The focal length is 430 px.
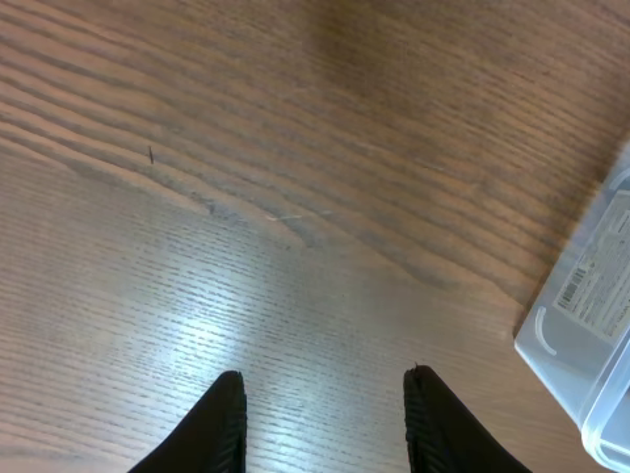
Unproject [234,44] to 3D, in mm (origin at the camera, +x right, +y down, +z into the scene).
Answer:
(-44, -107, 241)

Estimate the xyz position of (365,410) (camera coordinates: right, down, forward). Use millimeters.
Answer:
(36, 122, 296)

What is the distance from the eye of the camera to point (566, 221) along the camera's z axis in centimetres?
27.4

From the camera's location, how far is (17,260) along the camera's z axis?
0.26 metres

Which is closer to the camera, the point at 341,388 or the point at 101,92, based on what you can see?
the point at 101,92

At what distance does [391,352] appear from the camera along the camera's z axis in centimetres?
28.8

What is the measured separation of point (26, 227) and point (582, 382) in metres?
0.32

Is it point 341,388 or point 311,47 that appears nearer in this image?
point 311,47

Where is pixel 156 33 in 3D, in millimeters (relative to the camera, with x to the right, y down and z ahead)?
(-86, -111, 239)

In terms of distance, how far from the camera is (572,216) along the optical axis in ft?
0.90

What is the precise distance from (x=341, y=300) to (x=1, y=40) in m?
0.24

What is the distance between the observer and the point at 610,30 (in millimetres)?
249

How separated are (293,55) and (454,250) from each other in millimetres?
156

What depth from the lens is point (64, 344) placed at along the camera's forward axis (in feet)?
0.90

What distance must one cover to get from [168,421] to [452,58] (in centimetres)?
29.3

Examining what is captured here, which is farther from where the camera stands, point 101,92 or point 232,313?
point 232,313

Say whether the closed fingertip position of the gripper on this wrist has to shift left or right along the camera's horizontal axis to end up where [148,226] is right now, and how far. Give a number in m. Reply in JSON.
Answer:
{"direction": "left", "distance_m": 0.104}

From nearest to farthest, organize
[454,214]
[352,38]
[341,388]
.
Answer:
1. [352,38]
2. [454,214]
3. [341,388]

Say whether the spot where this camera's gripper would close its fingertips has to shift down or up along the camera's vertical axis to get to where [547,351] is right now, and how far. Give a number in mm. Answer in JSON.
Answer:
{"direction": "down", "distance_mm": 37}

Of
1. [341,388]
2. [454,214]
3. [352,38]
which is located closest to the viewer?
[352,38]

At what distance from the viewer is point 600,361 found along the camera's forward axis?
203 mm

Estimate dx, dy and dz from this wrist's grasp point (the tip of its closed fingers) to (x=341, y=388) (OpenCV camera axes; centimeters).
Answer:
(1.3, 7.0, 19.7)

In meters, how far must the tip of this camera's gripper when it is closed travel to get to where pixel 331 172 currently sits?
0.18

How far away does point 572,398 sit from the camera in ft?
0.69

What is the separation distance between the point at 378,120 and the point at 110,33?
6.08 inches

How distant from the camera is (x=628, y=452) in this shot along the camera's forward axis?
21.1cm

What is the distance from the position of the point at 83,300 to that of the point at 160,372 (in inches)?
2.58
